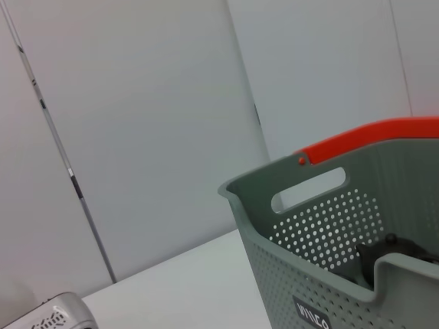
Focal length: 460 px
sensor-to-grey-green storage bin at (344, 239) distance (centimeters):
60.6
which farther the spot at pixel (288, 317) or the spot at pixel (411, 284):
spot at pixel (288, 317)
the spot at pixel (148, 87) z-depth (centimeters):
87.1
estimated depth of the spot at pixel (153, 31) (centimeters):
85.9
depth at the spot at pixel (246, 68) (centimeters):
91.0
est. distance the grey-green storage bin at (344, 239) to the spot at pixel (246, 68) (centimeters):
43.2
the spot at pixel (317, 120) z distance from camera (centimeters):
76.8
